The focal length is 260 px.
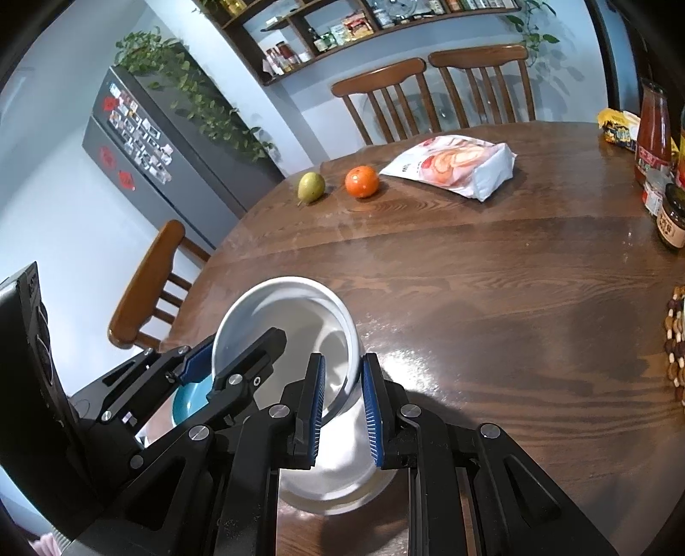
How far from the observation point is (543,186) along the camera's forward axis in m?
0.276

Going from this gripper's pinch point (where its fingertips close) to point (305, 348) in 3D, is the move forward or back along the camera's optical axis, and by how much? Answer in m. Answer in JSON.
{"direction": "forward", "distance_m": 0.038}

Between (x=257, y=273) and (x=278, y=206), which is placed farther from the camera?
(x=278, y=206)

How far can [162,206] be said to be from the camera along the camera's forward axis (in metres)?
1.308

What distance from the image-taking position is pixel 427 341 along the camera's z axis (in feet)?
0.817

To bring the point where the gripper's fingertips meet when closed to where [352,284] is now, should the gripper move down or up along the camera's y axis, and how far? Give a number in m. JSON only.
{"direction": "up", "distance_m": 0.048}

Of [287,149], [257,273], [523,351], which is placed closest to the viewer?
[523,351]

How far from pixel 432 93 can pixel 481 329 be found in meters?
1.260

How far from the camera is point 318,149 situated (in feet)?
4.621

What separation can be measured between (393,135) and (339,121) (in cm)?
37.4

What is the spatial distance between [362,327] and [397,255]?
0.106 m

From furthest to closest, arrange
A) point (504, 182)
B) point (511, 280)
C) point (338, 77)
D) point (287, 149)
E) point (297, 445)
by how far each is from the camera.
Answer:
point (287, 149) → point (338, 77) → point (504, 182) → point (511, 280) → point (297, 445)

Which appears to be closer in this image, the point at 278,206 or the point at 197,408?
the point at 197,408

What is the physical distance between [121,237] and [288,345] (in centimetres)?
193.6

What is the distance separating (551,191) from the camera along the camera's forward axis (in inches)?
10.41

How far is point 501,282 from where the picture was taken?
0.242 m

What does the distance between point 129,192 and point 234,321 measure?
6.116 feet

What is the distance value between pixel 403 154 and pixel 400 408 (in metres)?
0.500

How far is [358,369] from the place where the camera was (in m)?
0.112

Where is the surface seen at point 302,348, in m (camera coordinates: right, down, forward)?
(-0.025, 0.036, 0.168)

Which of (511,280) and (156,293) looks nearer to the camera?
(511,280)

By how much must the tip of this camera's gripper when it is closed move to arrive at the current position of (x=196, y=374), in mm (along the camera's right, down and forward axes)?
(-83, 9, 0)

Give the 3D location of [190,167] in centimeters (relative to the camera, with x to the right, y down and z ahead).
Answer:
(-72.1, -60.6, 101.8)

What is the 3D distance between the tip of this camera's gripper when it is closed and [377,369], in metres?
0.028

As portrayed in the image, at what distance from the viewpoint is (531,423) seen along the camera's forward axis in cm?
15.6

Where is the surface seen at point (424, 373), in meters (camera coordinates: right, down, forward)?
(0.079, 0.075, 0.232)

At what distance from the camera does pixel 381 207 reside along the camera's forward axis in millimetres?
410
